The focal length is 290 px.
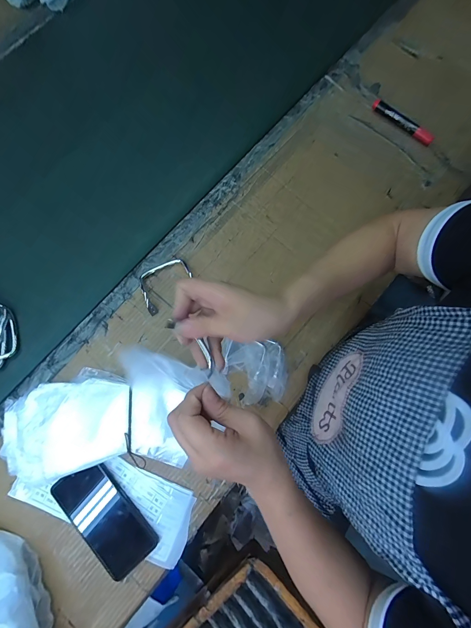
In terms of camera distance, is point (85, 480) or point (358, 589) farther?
point (85, 480)

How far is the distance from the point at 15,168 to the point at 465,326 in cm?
73.5

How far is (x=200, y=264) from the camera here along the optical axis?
1.649 ft

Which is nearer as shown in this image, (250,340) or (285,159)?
(250,340)

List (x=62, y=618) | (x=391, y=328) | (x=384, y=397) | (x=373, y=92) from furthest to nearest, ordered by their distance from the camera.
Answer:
(x=373, y=92)
(x=62, y=618)
(x=391, y=328)
(x=384, y=397)

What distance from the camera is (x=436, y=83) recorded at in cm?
60.7

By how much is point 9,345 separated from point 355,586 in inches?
22.07

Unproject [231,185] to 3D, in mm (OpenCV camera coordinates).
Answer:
(-8, -236, 535)

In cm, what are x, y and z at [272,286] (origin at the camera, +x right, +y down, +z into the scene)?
(6.3, -4.6, 49.5)

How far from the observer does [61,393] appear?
438 mm

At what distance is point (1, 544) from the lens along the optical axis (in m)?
0.406

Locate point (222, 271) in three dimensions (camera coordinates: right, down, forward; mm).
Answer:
(-22, -72, 499)

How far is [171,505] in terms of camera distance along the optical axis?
1.424 feet

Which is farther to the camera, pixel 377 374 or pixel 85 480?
pixel 85 480

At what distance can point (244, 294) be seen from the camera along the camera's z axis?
309 millimetres

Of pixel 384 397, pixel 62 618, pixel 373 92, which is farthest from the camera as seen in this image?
pixel 373 92

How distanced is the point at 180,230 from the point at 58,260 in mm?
297

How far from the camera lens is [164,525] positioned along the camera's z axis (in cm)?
42.9

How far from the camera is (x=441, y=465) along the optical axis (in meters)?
0.216

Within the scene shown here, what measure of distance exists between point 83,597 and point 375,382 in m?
0.507

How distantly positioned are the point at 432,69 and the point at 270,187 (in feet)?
1.371

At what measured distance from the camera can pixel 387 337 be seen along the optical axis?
0.990 feet

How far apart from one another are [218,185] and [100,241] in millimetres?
289
